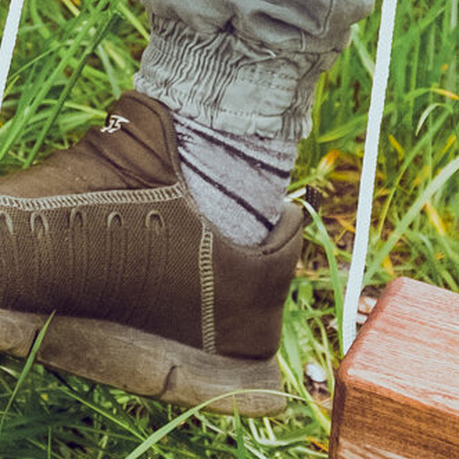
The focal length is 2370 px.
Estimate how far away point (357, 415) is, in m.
1.06
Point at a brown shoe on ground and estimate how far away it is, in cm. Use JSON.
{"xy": [74, 264], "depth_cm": 126.1}
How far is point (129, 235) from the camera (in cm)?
128.1
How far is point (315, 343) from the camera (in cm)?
148.4
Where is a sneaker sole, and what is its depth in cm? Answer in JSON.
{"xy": [57, 334], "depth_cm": 127.6}
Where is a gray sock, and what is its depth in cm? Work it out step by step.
Pixel: (235, 178)
Edges: (174, 114), (276, 221)
Apparent size = sqrt((276 - 174)^2 + (221 - 114)^2) = 148 px
Physical size: about 8.2 cm
Distance = focal length * physical size / apparent size = 2370 * 8.2 / 148 = 131.3 cm
